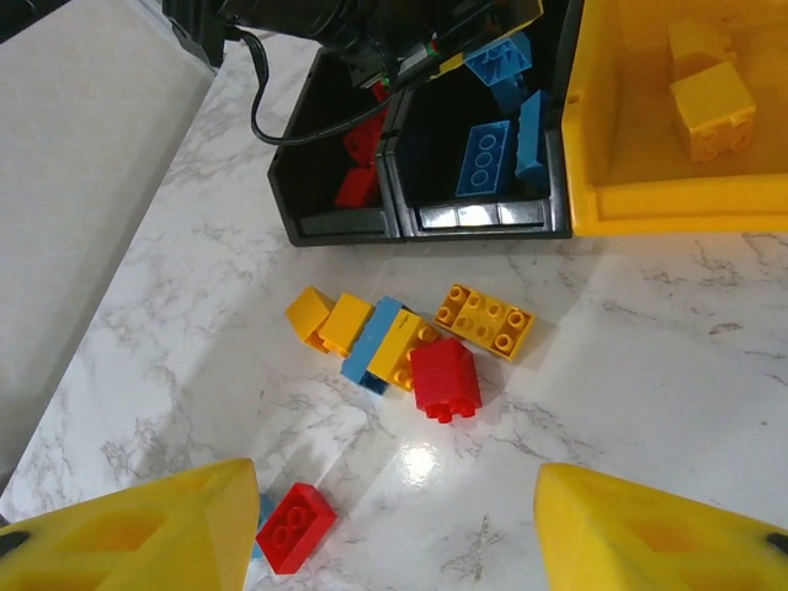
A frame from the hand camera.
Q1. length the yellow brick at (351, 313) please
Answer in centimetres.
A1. Roughly 4.4 cm.

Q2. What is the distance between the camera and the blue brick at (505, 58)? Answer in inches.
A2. Roughly 13.2 in.

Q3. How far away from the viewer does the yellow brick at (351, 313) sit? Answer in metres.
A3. Roughly 0.355 m.

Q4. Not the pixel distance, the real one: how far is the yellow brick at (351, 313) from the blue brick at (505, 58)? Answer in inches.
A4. Roughly 8.2 in.

